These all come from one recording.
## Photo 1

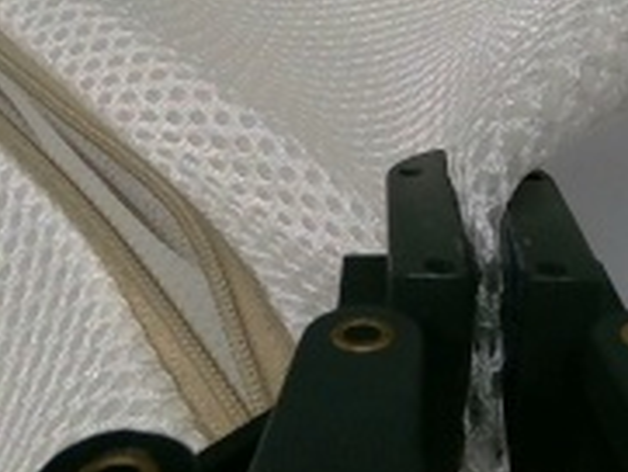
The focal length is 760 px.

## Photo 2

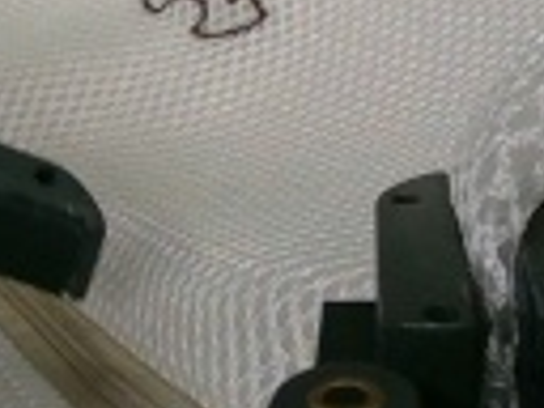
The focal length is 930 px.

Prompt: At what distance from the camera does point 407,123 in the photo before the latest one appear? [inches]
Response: 7 inches, roughly.

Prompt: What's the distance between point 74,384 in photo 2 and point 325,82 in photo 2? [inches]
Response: They're about 3 inches apart.

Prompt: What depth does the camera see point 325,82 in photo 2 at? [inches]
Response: I'd say 8 inches.

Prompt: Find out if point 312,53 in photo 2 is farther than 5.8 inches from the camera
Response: yes

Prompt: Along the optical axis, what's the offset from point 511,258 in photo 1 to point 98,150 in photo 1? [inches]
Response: Around 2 inches, I think.

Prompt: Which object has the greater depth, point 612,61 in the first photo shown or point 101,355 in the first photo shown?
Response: Point 101,355 in the first photo shown is further.

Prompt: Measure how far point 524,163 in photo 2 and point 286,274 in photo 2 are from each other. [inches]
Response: They're about 3 inches apart.

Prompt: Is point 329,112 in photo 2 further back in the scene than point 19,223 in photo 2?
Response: yes

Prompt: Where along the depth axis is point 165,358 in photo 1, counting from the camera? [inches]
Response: It's about 4 inches away.

